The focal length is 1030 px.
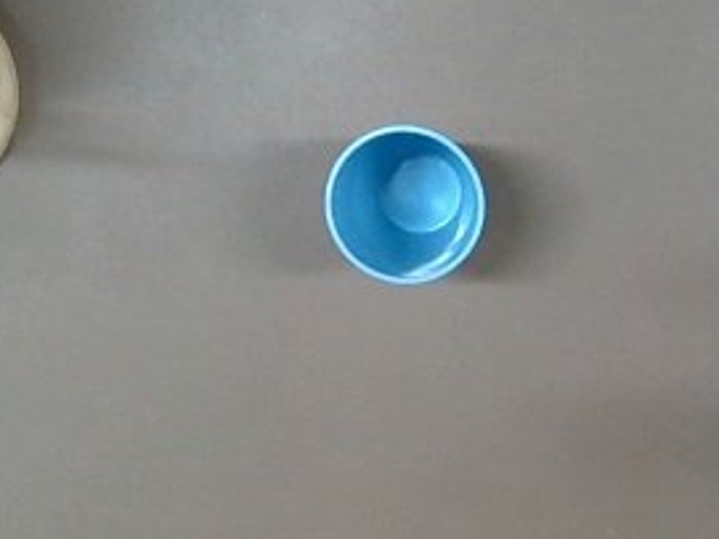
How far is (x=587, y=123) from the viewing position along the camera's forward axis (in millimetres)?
598

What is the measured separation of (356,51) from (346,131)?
4.7 centimetres

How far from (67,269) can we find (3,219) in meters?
0.049

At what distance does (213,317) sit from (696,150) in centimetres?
30.9

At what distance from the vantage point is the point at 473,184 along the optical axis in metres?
0.539

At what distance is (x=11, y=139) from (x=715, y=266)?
0.431 m

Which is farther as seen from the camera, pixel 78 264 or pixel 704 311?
pixel 78 264

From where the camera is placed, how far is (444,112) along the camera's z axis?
0.609m

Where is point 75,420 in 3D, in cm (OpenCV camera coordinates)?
(-17.8, 9.6, 66.8)

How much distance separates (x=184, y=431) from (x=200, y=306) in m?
0.081

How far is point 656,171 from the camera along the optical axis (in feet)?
1.958

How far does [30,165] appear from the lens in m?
0.648

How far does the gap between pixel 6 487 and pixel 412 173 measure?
334 millimetres

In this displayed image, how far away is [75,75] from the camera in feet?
2.087

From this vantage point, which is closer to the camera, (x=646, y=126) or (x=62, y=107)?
(x=646, y=126)

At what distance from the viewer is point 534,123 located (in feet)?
1.976

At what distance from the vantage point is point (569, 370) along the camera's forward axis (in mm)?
620

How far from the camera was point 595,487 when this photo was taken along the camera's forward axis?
62.8 cm

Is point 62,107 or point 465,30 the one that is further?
point 62,107

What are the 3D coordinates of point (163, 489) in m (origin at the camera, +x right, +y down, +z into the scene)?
(-0.124, 0.141, 0.666)

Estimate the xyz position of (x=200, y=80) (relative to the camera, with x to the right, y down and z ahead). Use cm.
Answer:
(-9.3, -11.1, 62.6)
